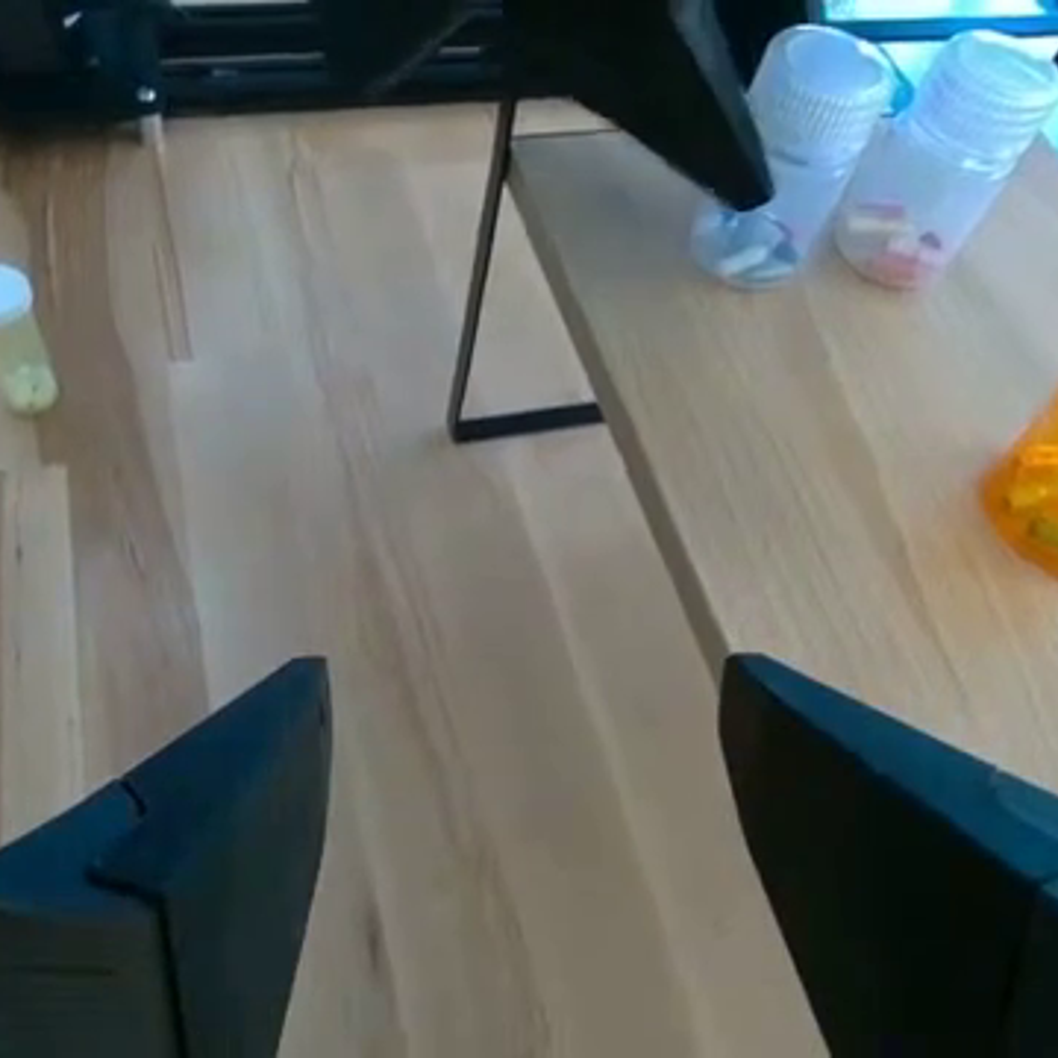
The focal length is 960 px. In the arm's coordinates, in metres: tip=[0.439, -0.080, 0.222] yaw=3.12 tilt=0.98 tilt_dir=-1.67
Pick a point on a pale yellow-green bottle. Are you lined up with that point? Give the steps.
Pale yellow-green bottle: at (7, 333)
Spot straight below the gripper: (407, 1015)
Offset right in the picture ≈ -0.161 m
Offset up in the picture ≈ 0.218 m
Picture right, in the arm's axes = (cos(yaw), sin(yaw)) = (cos(3.12), sin(3.12)) = (-1.000, 0.022)
Picture up, in the arm's axes = (-sin(yaw), cos(yaw)) = (-0.022, -1.000)
Move = offset right × picture right + offset up × picture up = -0.161 × (-1.000, 0.022) + 0.218 × (-0.022, -1.000) = (0.156, -0.222) m
Goal = tip + move = (0.439, -0.080) + (0.156, -0.222) = (0.595, -0.302) m
Distance to move = √(0.156² + (-0.222)²) = 0.271 m
Lined up (within 0.02 m)? 0.271 ≥ 0.02, so no
